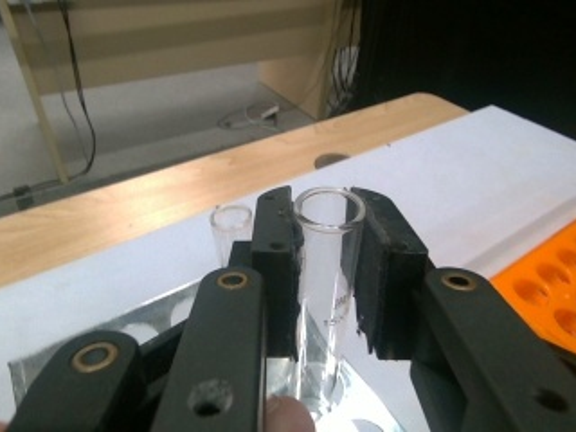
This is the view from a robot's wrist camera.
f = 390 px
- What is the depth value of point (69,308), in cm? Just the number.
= 23.3
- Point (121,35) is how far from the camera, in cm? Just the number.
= 125.0
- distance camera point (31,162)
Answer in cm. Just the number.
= 151.0
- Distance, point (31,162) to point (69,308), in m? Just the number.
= 1.572
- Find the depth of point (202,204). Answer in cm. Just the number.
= 34.8
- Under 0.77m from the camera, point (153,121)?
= nope
